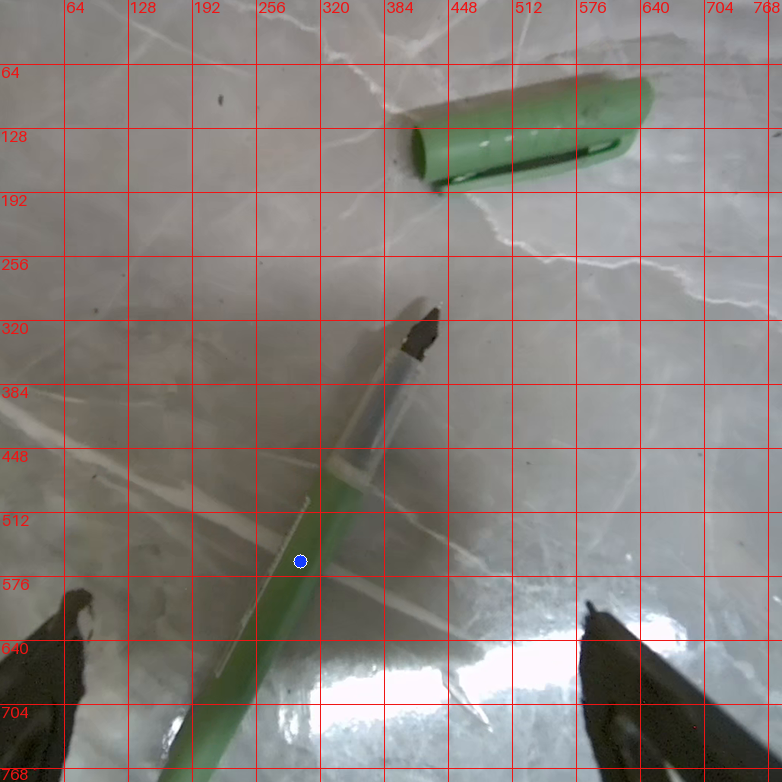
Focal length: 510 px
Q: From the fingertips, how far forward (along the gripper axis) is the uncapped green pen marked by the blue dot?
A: About 0.9 in, forward only.
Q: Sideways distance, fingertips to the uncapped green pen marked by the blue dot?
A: It's 0.2 in left.
